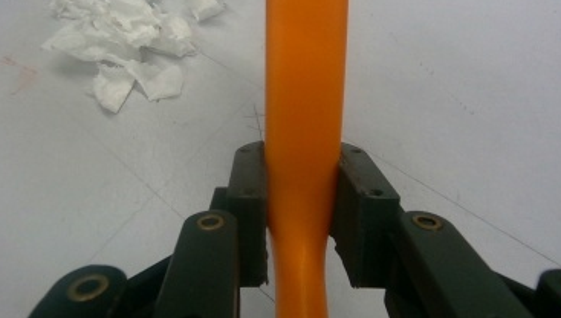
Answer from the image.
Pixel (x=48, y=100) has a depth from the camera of 22.4 centimeters.
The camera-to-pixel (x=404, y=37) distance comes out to 22.3 centimeters.
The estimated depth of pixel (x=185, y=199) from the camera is 18.2 centimeters.
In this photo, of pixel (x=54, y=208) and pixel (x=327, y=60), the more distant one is pixel (x=54, y=208).
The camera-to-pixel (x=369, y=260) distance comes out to 7.9 centimeters.
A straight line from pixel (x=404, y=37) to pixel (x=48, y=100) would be 24.9 centimeters long.
